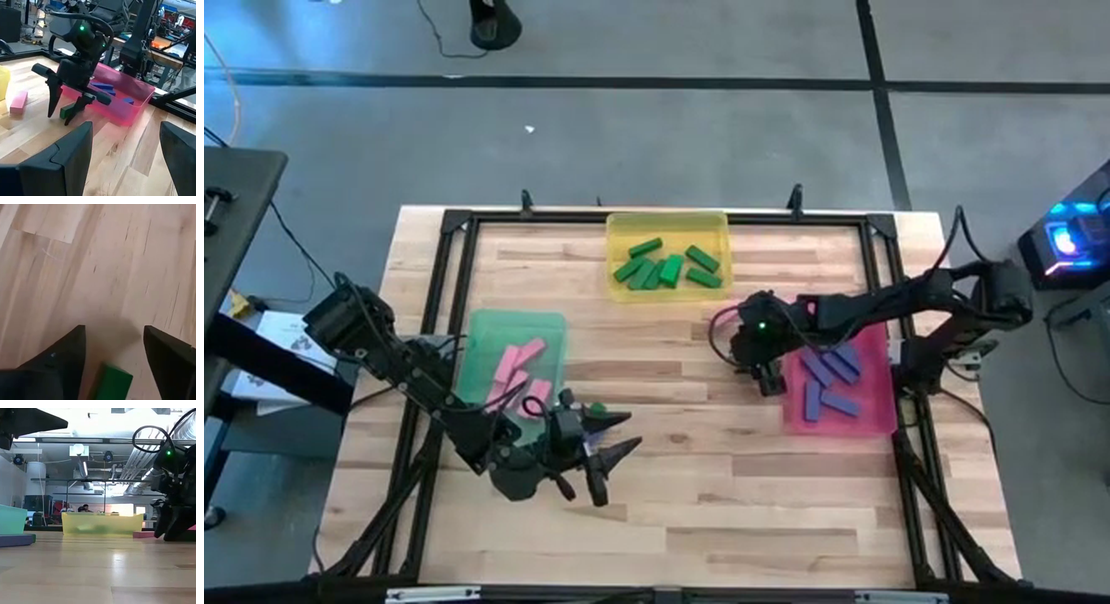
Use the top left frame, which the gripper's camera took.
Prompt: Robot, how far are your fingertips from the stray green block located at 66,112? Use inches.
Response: 12.4 in

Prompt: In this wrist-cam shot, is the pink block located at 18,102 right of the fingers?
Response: no

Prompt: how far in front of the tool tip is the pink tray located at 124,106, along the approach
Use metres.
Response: 0.298 m

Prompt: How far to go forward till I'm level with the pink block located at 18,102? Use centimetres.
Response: 26.8 cm

